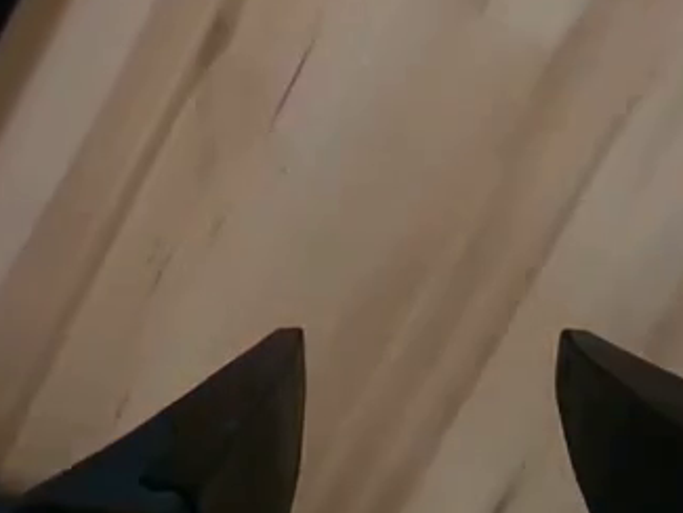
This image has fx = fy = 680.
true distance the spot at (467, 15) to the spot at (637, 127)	55 mm.
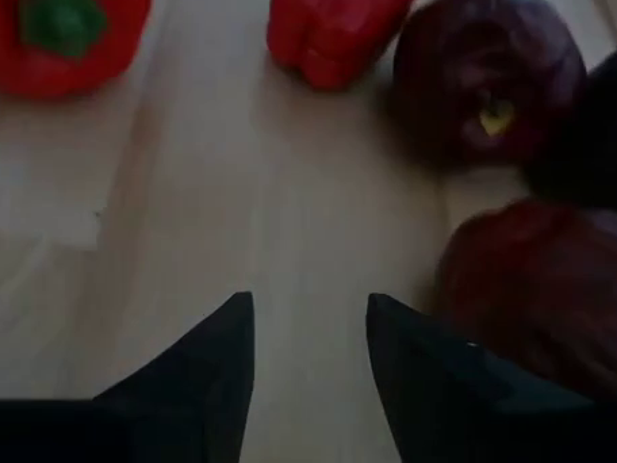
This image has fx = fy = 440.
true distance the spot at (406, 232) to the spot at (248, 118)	84 mm.
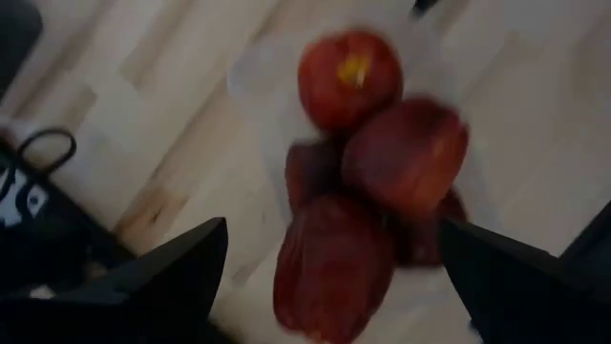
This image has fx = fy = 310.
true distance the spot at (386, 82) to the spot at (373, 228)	96 mm.
